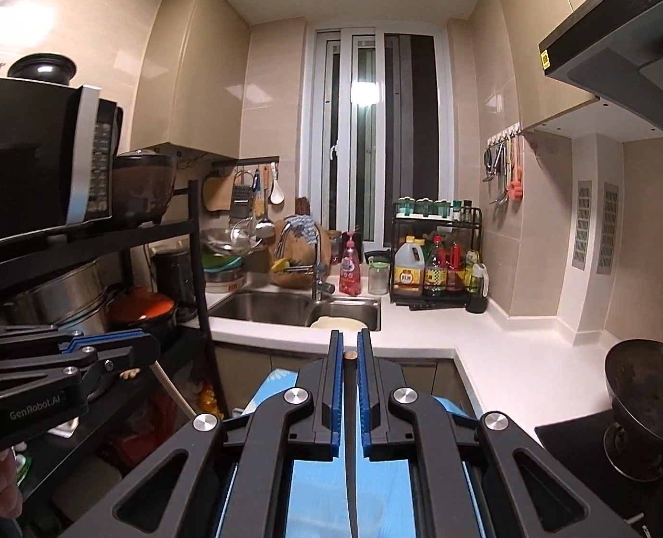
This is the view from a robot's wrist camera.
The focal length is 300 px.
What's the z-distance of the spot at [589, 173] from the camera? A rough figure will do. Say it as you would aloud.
Sixty-three centimetres.
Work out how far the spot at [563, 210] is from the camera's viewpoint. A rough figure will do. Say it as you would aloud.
Seventy-six centimetres.
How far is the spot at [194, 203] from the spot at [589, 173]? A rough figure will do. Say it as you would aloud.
One hundred twenty-six centimetres.
